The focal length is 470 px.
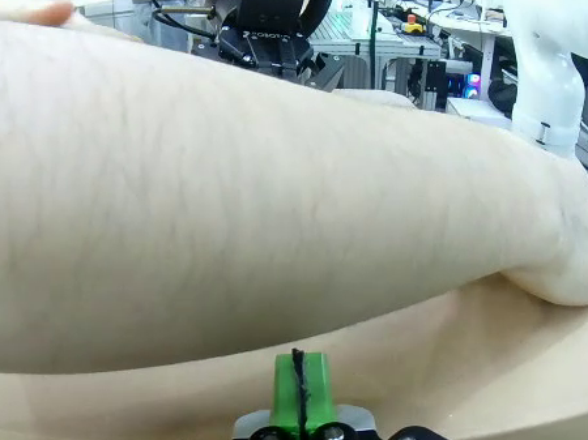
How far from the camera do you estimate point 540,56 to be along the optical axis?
0.688 meters

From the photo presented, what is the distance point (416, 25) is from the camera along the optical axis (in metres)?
2.628

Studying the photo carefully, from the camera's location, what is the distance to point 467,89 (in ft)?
7.677

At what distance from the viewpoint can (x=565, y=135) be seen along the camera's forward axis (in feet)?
2.395

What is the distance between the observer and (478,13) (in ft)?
8.450

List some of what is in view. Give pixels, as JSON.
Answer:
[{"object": "forearm", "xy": [169, 186]}]

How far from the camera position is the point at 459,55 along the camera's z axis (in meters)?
2.395
